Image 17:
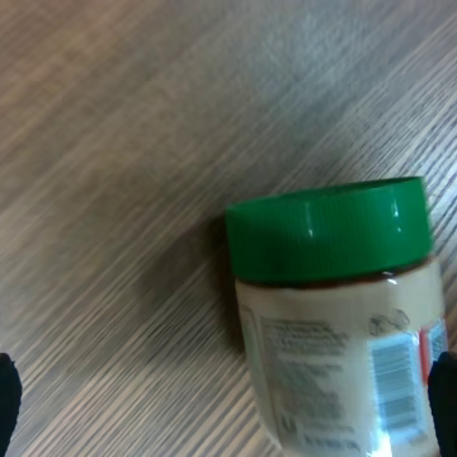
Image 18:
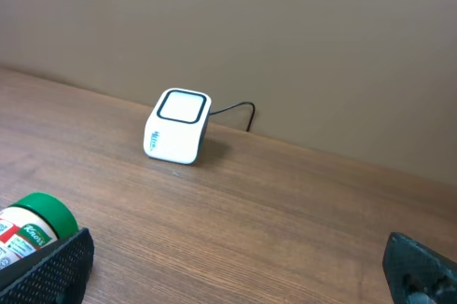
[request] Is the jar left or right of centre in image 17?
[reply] right
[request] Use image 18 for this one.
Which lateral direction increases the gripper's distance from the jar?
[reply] right
